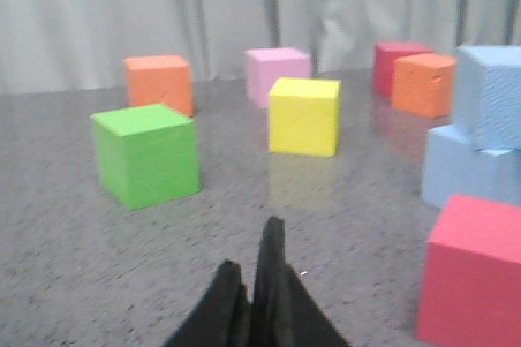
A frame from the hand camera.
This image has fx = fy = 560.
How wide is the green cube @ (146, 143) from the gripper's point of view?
8.1 cm or so.
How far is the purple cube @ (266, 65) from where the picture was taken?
It's roughly 65.4 cm from the lens.
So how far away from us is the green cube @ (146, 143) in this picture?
It's roughly 41.6 cm from the lens.
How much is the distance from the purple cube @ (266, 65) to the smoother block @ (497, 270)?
I get 43.9 cm.
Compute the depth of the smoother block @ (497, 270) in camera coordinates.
Depth: 26.3 cm.
